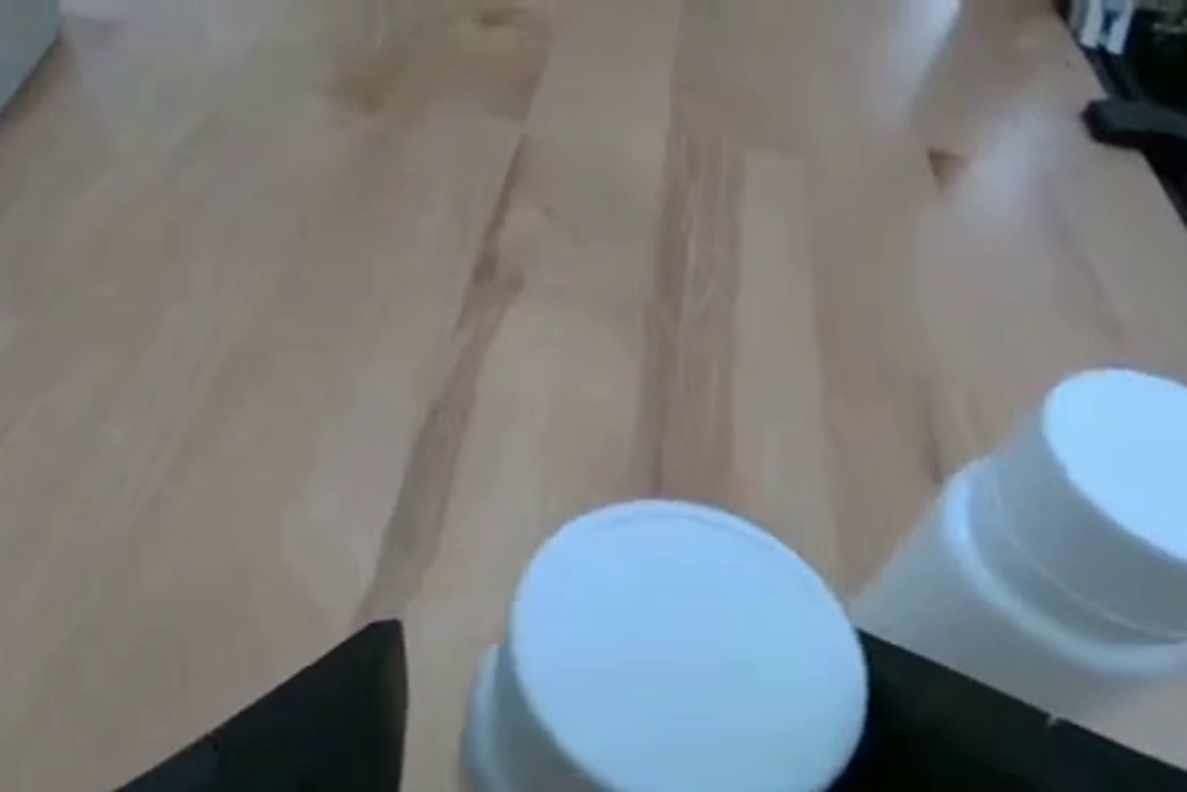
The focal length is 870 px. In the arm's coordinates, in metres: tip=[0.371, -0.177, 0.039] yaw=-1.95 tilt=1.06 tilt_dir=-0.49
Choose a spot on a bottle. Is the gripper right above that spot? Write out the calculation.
Bottle: at (1105, 540)
Where the gripper would land: (592, 644)
Offset right in the image ~ 0.059 m
Offset up in the image ~ 0.007 m
Image right, in the arm's axes = (cos(yaw), sin(yaw)) = (cos(-1.95), sin(-1.95)) = (-0.370, -0.929)
Image up, in the arm's axes = (-sin(yaw), cos(yaw)) = (0.929, -0.370)
Move = offset right * image right + offset up * image up = 0.059 * (-0.370, -0.929) + 0.007 * (0.929, -0.370) = (-0.015, -0.057) m
Target = tip + move = (0.371, -0.177) + (-0.015, -0.057) = (0.356, -0.234) m
Distance to move = sqrt((-0.015)**2 + (-0.057)**2) = 0.059 m
Lined up (within 0.02 m)? 0.059 >= 0.02, so no
